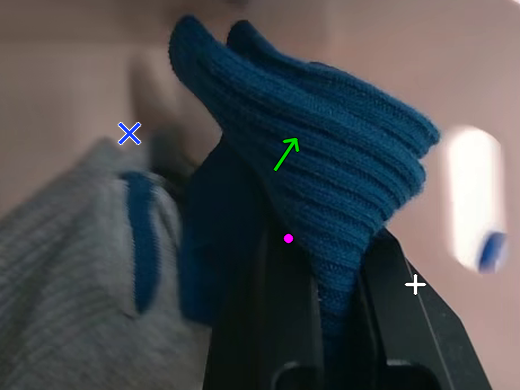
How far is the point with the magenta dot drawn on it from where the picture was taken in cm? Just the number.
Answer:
6.8
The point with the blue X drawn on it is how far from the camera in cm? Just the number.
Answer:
15.6
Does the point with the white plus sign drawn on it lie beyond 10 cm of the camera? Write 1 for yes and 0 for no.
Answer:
0
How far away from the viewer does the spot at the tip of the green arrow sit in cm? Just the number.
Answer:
7.1
